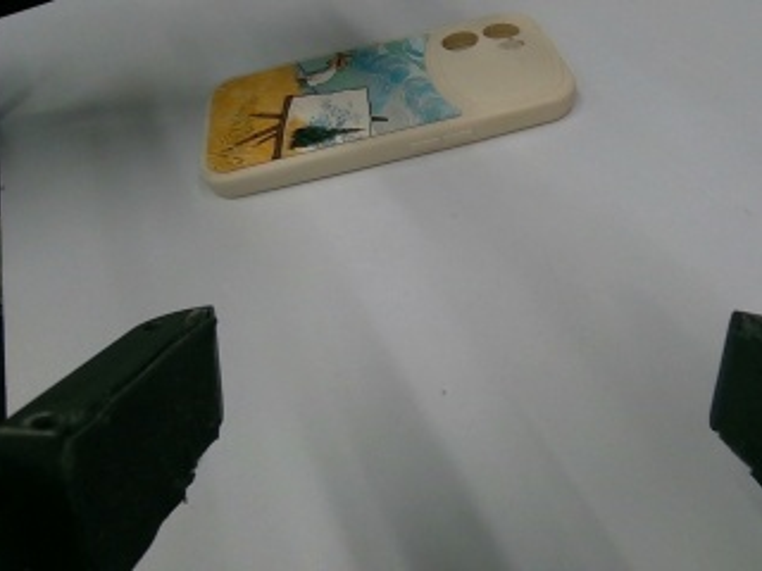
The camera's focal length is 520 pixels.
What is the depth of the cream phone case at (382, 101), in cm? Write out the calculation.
True size ≈ 16.6 cm
Edges: (206, 143), (561, 60)
Size in the image = √((561 - 206)² + (143 - 60)²) = 365 px
Distance = focal length · true size / size in the image = 520 · 16.6 / 365 = 23.6 cm
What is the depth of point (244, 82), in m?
0.260
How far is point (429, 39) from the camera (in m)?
0.260
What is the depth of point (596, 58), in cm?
24.8
